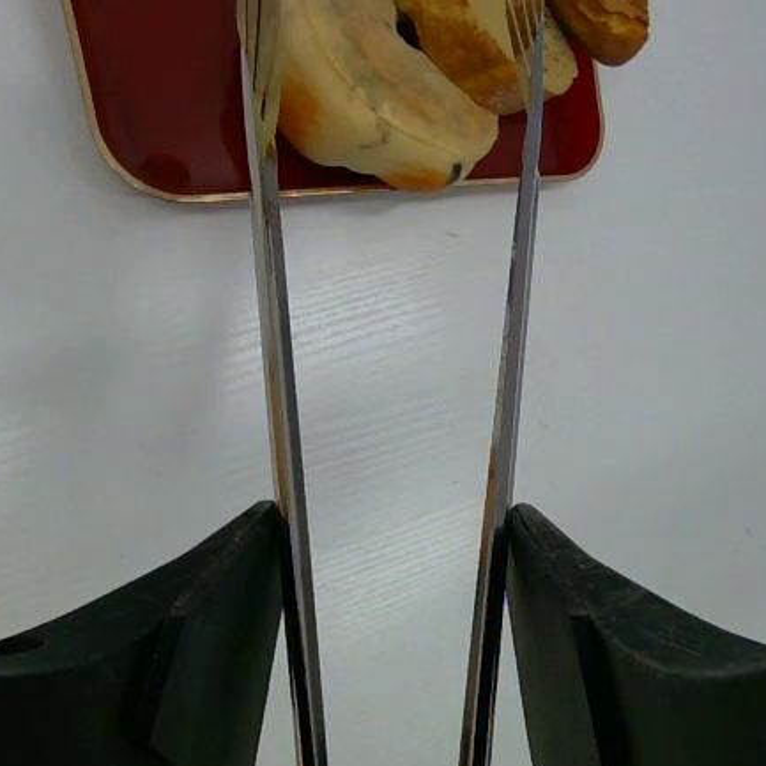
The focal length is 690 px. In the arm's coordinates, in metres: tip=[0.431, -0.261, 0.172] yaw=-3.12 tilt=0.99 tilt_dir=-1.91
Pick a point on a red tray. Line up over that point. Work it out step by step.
Red tray: pixel (160, 71)
Going straight down, the gripper lands at: (234, 479)
Gap right in the image ≈ -0.031 m
Gap up in the image ≈ 0.157 m
Image right, in the arm's axes = (cos(yaw), sin(yaw)) = (cos(-3.12), sin(-3.12)) = (-1.000, -0.022)
Image up, in the arm's axes = (-sin(yaw), cos(yaw)) = (0.022, -1.000)
Move = gap right · image right + gap up · image up = -0.031 · (-1.000, -0.022) + 0.157 · (0.022, -1.000) = (0.034, -0.156) m
Target = tip + move = (0.431, -0.261) + (0.034, -0.156) = (0.465, -0.417) m
Distance to move = √(0.034² + (-0.156)²) = 0.160 m
Lined up before the move (within 0.02 m)? 0.160 ≥ 0.02, so no
